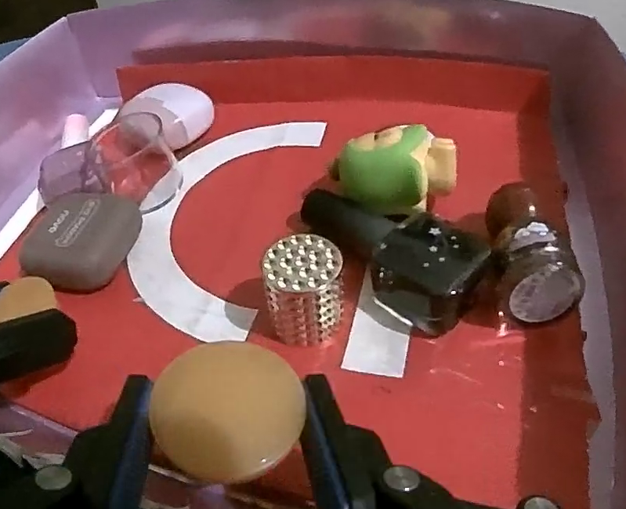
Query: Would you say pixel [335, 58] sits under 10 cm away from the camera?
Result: No.
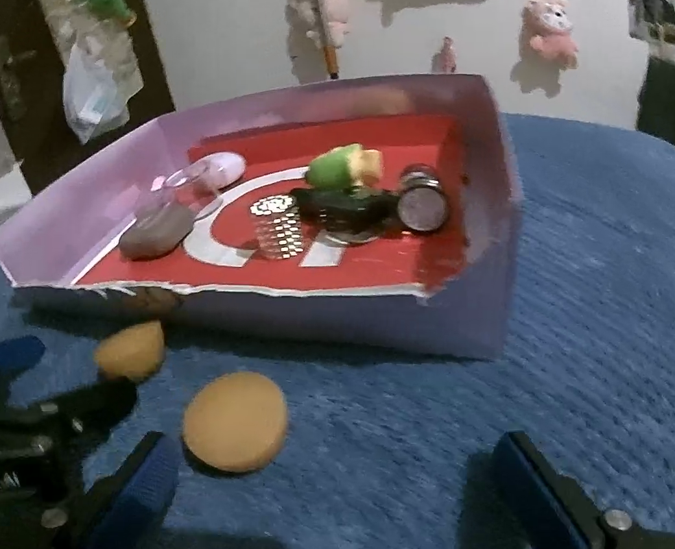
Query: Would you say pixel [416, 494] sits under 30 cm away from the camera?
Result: Yes.
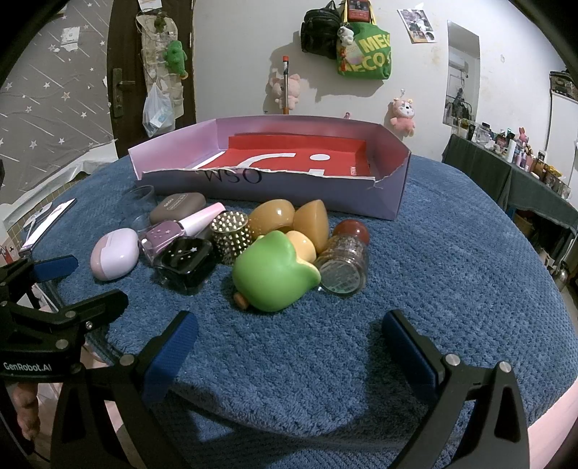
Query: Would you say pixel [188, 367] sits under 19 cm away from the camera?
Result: Yes.
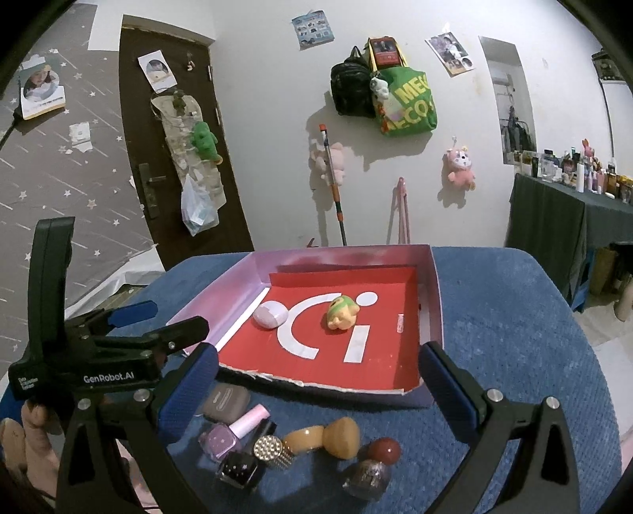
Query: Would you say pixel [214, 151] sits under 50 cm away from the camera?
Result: No.
